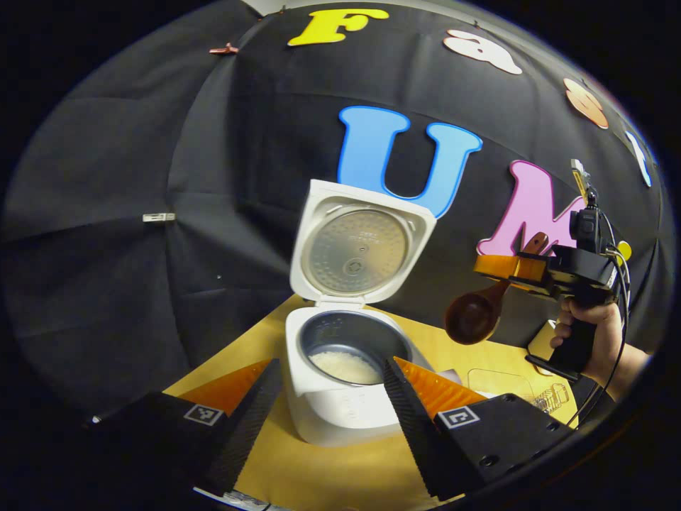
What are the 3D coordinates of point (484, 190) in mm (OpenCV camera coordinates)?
(339, -177, 441)

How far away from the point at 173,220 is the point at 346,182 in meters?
0.518

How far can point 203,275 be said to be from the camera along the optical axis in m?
0.659

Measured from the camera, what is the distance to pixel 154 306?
516mm

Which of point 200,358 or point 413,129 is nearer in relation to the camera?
point 413,129

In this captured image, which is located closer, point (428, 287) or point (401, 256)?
point (401, 256)

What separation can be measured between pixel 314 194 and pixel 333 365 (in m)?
0.371

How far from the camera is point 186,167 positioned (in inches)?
20.03

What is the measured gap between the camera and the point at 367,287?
461 mm

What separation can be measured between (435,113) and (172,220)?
0.774 meters

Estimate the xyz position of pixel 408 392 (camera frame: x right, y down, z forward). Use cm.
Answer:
(3.6, 7.9, 9.3)

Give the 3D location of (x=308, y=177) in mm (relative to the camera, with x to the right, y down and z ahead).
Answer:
(-80, -228, 551)

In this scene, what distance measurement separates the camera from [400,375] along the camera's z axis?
11.5cm

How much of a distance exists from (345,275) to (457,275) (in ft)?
1.137

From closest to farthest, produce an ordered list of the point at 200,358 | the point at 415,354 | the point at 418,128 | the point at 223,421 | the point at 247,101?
the point at 223,421 → the point at 415,354 → the point at 418,128 → the point at 247,101 → the point at 200,358

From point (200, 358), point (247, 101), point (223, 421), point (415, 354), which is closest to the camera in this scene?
point (223, 421)

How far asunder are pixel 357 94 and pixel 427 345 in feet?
2.636

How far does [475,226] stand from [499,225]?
0.215ft

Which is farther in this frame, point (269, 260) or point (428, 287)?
point (269, 260)

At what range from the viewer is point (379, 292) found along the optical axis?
472 millimetres

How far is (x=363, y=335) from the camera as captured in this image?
17.90 inches

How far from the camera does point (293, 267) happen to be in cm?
38.0

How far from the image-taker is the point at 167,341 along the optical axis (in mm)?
550
